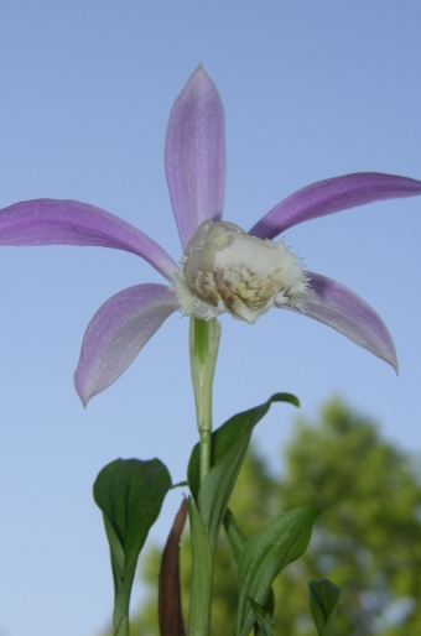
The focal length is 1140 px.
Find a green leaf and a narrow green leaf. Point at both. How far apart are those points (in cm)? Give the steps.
Green leaf: at (225, 463), depth ≈ 23.6 cm
Narrow green leaf: at (129, 521), depth ≈ 25.3 cm
Gap in the image plane ≈ 2.6 cm
Depth gap = 25.3 − 23.6 = 1.7 cm
Total distance = √(gap in the image plane² + depth gap²) = √(2.6² + 1.7²) = 3.1 cm
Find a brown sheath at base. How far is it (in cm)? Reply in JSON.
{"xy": [171, 580], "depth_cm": 25.1}
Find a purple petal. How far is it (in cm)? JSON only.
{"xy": [196, 155], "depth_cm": 25.6}
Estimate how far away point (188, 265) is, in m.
0.242
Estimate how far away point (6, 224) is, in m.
0.241
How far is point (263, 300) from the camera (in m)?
0.243
